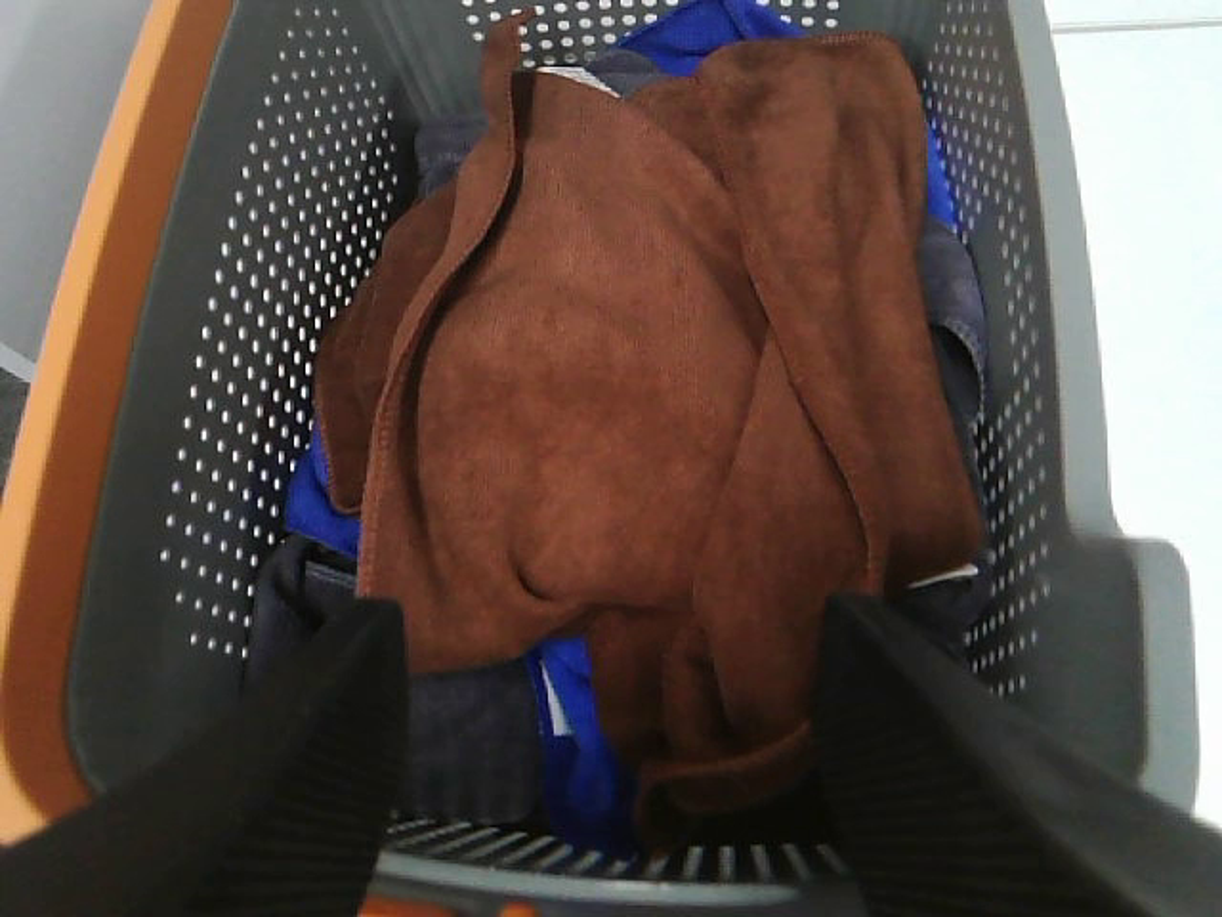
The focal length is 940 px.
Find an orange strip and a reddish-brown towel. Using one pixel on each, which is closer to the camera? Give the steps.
Orange strip: at (96, 383), depth ≈ 24.8 cm
Reddish-brown towel: at (631, 402), depth ≈ 28.8 cm
Depths: 24.8 < 28.8
Answer: orange strip
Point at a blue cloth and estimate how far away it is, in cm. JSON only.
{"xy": [314, 507], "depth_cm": 33.0}
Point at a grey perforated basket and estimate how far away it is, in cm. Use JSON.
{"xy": [230, 383], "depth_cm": 31.3}
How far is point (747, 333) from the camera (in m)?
0.31
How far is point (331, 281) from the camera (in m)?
0.38
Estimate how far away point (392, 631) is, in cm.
11.1
